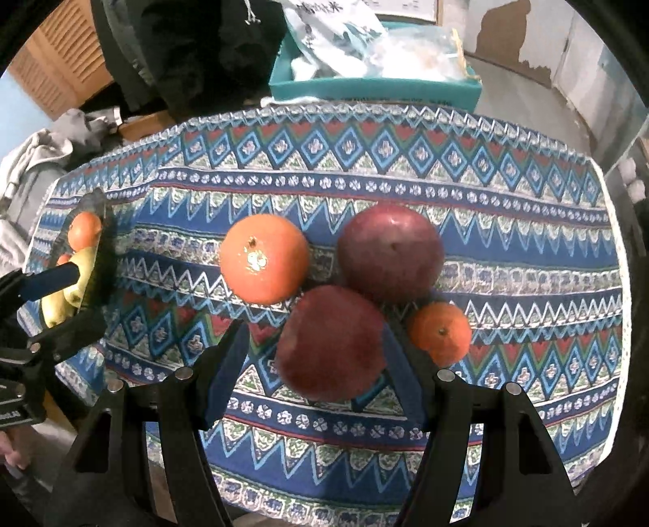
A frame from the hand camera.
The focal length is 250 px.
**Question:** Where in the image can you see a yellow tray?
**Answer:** not found

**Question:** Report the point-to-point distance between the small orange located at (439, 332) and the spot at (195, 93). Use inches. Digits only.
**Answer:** 24.4

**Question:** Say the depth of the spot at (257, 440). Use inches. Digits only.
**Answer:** 6.1

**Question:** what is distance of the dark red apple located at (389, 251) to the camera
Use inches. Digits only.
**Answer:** 5.6

